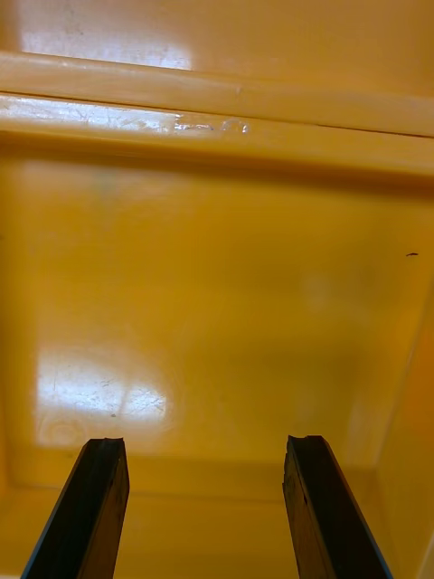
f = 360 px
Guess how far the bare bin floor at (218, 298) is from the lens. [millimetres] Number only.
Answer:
244
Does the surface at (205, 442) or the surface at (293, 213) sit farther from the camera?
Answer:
surface at (205, 442)
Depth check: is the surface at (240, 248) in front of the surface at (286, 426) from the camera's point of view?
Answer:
yes
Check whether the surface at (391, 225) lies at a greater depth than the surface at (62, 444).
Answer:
no
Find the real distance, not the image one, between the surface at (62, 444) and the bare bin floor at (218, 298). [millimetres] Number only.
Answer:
175
